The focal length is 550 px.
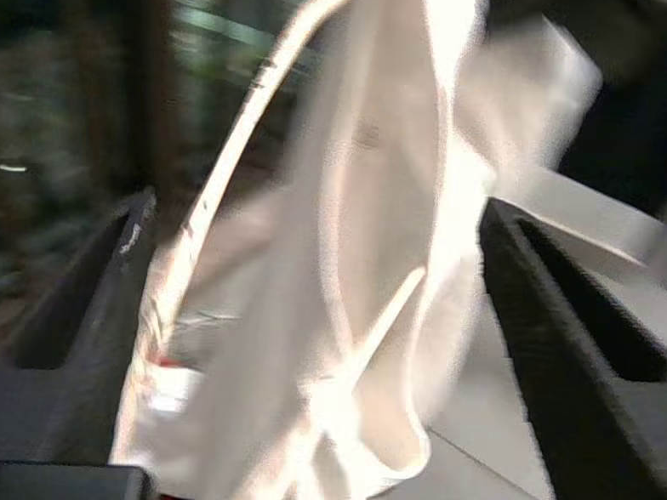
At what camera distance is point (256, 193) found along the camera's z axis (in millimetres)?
1130

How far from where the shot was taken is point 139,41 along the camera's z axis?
2.369 feet

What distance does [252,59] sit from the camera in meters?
0.96

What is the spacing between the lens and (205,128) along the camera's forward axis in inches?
36.53

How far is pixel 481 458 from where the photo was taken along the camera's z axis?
3.414 feet

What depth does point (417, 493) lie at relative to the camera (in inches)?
38.94

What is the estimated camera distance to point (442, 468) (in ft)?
3.35
